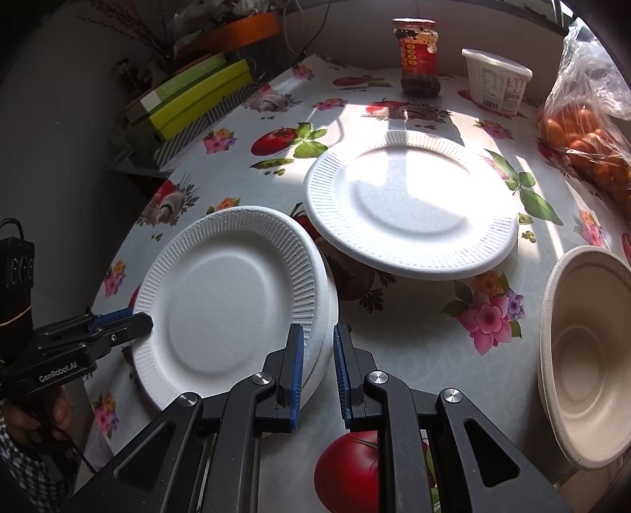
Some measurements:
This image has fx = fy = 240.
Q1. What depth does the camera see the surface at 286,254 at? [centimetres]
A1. 16.4 centimetres

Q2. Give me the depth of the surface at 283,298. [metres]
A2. 0.155 metres

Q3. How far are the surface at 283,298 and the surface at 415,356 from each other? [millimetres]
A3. 89 millimetres

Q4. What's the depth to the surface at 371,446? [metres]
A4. 0.103 metres

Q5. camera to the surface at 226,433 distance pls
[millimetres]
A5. 53 millimetres

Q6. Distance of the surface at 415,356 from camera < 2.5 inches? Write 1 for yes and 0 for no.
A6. 0

